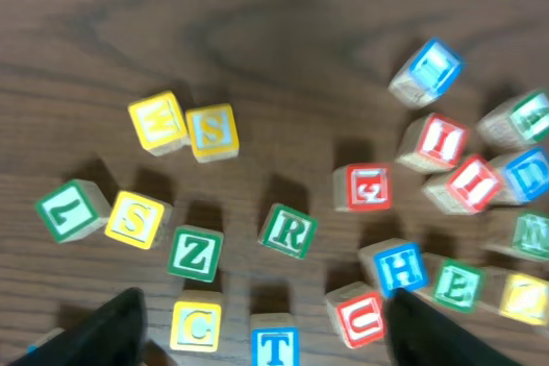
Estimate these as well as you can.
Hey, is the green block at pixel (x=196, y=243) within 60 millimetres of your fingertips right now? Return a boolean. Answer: false
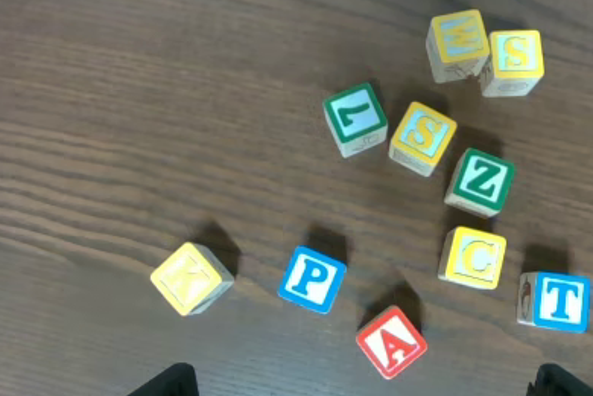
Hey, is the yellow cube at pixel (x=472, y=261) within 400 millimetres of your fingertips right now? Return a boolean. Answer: true
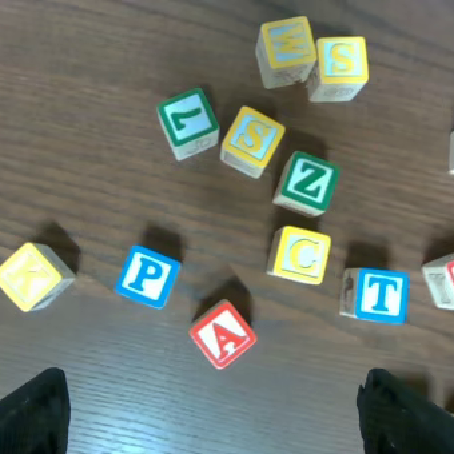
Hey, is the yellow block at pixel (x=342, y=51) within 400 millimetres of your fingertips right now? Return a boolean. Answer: true
